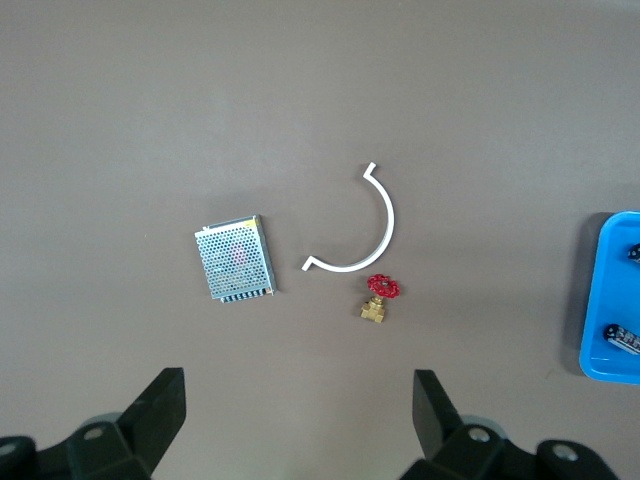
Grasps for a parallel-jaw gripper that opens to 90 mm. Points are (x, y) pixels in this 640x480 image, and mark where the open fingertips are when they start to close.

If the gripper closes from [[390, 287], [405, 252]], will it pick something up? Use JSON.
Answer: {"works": false, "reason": "finger_hits_object"}

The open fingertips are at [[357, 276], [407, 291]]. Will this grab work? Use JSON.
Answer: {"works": true}

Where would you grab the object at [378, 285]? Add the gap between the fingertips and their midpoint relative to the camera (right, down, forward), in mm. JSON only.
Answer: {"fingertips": [[364, 270], [400, 297]], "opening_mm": 72, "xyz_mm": [94, 64, 621]}

